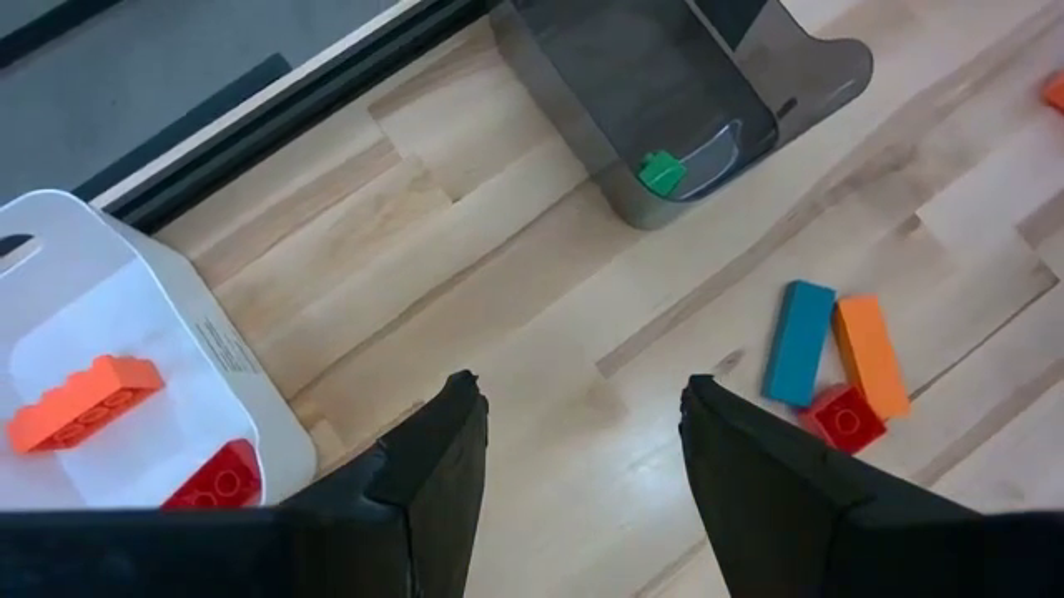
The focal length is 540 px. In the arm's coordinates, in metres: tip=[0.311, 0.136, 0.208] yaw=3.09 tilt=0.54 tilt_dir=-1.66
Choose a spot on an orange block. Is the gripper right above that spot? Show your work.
Orange block: pixel (83, 404)
Where the gripper would land: (548, 404)
Gap right in the picture ≈ -0.249 m
Gap up in the picture ≈ 0.000 m
Picture right, in the arm's axes = (cos(yaw), sin(yaw)) = (cos(3.09), sin(3.09)) = (-0.999, 0.052)
Picture up, in the arm's axes = (-sin(yaw), cos(yaw)) = (-0.052, -0.999)
Move = gap right × picture right + gap up × picture up = -0.249 × (-0.999, 0.052) + 0.000 × (-0.052, -0.999) = (0.249, -0.013) m
Goal = tip + move = (0.311, 0.136) + (0.249, -0.013) = (0.560, 0.123) m
Distance to move = √(0.249² + (-0.013)²) = 0.249 m
Lined up (within 0.02 m)? 0.249 ≥ 0.02, so no
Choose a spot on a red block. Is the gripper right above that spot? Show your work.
Red block: pixel (218, 482)
Where the gripper would land: (548, 404)
Gap right in the picture ≈ -0.178 m
Gap up in the picture ≈ -0.041 m
Picture right, in the arm's axes = (cos(yaw), sin(yaw)) = (cos(3.09), sin(3.09)) = (-0.999, 0.052)
Picture up, in the arm's axes = (-sin(yaw), cos(yaw)) = (-0.052, -0.999)
Move = gap right × picture right + gap up × picture up = -0.178 × (-0.999, 0.052) + (-0.041) × (-0.052, -0.999) = (0.180, 0.032) m
Goal = tip + move = (0.311, 0.136) + (0.180, 0.032) = (0.491, 0.168) m
Distance to move = √(0.180² + 0.032²) = 0.183 m
Lined up (within 0.02 m)? 0.183 ≥ 0.02, so no
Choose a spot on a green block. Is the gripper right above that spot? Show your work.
Green block: pixel (660, 170)
Where the gripper would land: (548, 404)
Gap right in the picture ≈ 0.063 m
Gap up in the picture ≈ 0.129 m
Picture right, in the arm's axes = (cos(yaw), sin(yaw)) = (cos(3.09), sin(3.09)) = (-0.999, 0.052)
Picture up, in the arm's axes = (-sin(yaw), cos(yaw)) = (-0.052, -0.999)
Move = gap right × picture right + gap up × picture up = 0.063 × (-0.999, 0.052) + 0.129 × (-0.052, -0.999) = (-0.070, -0.126) m
Goal = tip + move = (0.311, 0.136) + (-0.070, -0.126) = (0.241, 0.010) m
Distance to move = √((-0.070)² + (-0.126)²) = 0.144 m
Lined up (within 0.02 m)? 0.144 ≥ 0.02, so no
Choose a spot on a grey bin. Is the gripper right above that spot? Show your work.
Grey bin: pixel (647, 83)
Where the gripper would land: (548, 404)
Gap right in the picture ≈ 0.066 m
Gap up in the picture ≈ 0.206 m
Picture right, in the arm's axes = (cos(yaw), sin(yaw)) = (cos(3.09), sin(3.09)) = (-0.999, 0.052)
Picture up, in the arm's axes = (-sin(yaw), cos(yaw)) = (-0.052, -0.999)
Move = gap right × picture right + gap up × picture up = 0.066 × (-0.999, 0.052) + 0.206 × (-0.052, -0.999) = (-0.077, -0.202) m
Goal = tip + move = (0.311, 0.136) + (-0.077, -0.202) = (0.234, -0.066) m
Distance to move = √((-0.077)² + (-0.202)²) = 0.216 m
Lined up (within 0.02 m)? 0.216 ≥ 0.02, so no
